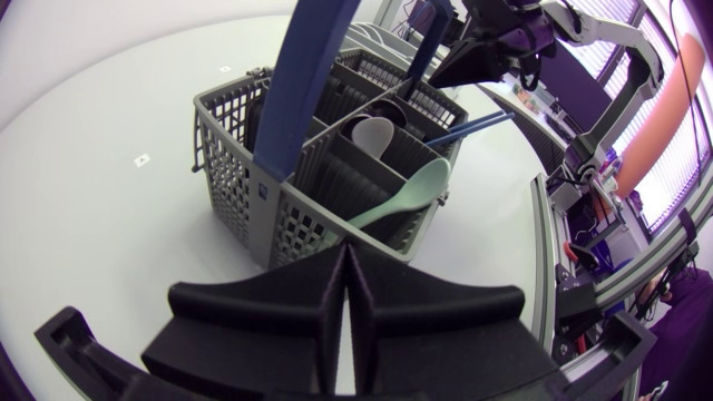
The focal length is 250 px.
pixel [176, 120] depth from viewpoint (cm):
26
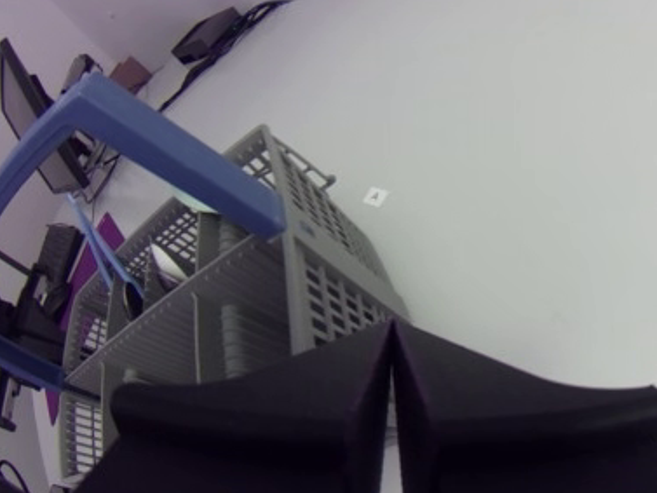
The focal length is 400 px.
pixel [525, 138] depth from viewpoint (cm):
24
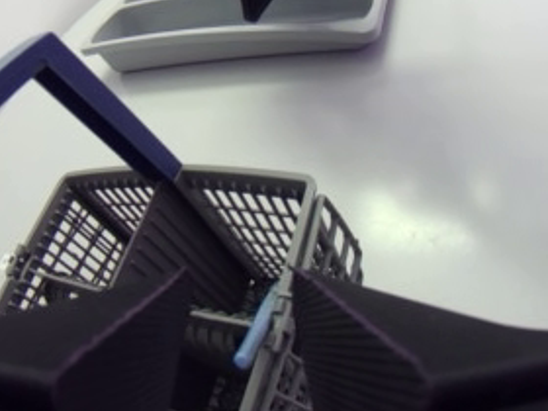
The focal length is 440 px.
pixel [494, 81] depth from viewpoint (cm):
31
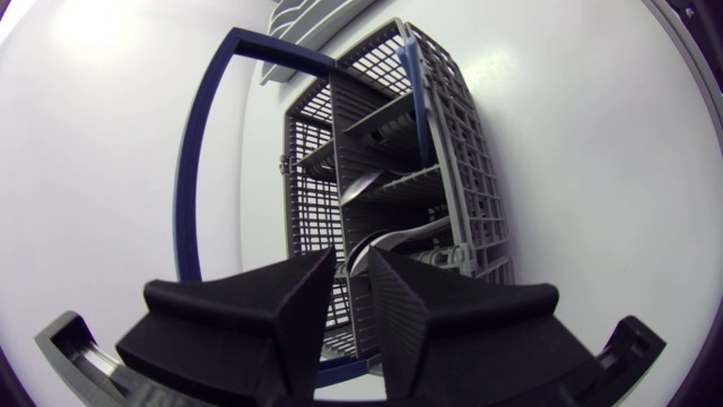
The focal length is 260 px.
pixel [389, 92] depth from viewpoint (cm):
23
